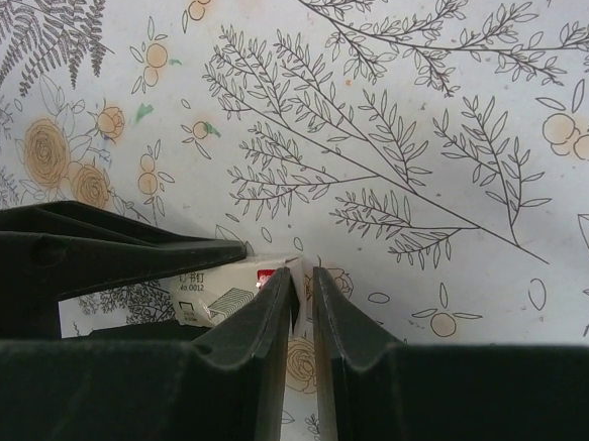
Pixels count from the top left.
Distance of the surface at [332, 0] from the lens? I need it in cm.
Around 14.9 cm.
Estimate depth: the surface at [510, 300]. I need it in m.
That's 0.134 m.
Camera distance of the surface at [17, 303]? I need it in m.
Maybe 0.109 m.
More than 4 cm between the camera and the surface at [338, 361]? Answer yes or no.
yes
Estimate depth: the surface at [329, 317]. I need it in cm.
Roughly 9.4 cm from the viewpoint.
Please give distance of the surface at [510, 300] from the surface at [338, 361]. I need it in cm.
~9.8 cm
